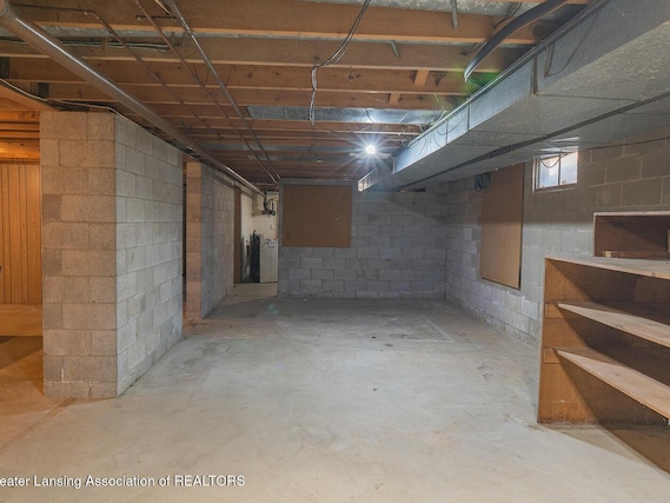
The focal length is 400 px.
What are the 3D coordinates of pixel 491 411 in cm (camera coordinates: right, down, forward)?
(107, 110, 281)

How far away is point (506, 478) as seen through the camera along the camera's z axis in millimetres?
2075

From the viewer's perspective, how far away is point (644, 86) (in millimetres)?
1902

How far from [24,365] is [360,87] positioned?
12.0 feet

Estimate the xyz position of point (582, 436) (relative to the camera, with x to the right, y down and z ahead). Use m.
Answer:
(1.51, 1.13, 2.51)

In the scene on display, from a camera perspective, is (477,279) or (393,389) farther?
(477,279)

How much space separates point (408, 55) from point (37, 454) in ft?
9.86

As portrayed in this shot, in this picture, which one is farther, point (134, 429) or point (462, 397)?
point (462, 397)

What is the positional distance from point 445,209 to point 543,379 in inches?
188

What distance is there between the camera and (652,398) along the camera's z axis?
1.91m

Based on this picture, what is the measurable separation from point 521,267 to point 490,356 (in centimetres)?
119

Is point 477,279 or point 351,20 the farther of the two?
point 477,279

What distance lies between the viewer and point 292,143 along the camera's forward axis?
14.3 feet

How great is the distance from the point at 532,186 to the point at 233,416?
375 cm

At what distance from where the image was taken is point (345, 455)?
2.24 meters

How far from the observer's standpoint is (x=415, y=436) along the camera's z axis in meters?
2.47

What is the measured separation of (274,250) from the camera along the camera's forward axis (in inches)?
348

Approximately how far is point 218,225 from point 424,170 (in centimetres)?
345

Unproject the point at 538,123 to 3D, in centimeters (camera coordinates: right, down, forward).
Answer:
(127, -80, 255)

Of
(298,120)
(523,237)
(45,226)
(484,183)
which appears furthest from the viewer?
(484,183)

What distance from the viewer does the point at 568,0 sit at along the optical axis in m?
1.49

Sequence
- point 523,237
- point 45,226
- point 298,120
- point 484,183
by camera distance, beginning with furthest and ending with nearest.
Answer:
1. point 484,183
2. point 523,237
3. point 298,120
4. point 45,226

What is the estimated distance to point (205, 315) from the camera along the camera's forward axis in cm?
551
